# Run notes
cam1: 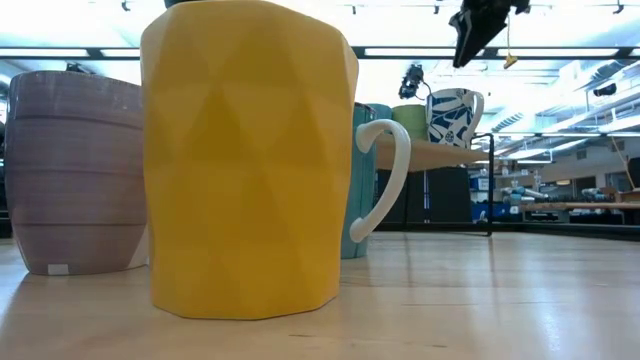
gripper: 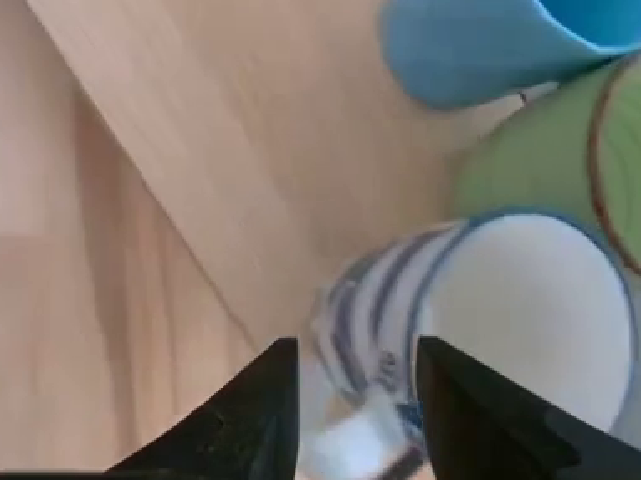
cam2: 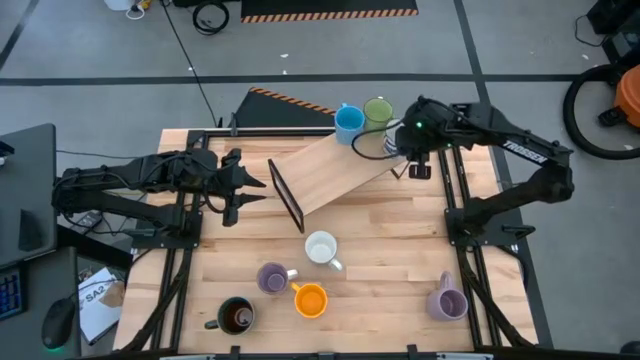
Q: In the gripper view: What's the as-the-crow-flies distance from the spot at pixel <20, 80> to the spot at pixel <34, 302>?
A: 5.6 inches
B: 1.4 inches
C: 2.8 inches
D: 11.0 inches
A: A
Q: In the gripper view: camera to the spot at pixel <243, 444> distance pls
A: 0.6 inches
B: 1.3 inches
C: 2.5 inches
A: C
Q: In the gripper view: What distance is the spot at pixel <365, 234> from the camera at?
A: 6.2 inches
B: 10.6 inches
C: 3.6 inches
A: B
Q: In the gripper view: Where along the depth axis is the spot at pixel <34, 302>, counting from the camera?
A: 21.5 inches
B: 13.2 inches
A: B
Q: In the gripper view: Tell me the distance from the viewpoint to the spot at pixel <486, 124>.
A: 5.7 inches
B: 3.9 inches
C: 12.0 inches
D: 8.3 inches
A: C
